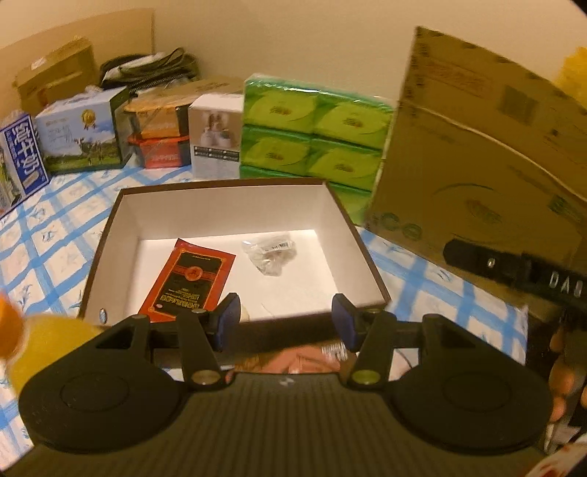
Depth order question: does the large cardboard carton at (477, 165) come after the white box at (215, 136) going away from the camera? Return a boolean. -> False
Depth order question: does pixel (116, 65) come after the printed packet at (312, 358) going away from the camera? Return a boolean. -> True
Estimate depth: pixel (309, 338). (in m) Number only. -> 0.276
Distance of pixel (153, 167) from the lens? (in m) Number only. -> 0.646
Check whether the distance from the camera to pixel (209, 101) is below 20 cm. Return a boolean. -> False
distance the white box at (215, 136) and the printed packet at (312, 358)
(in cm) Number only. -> 46.7
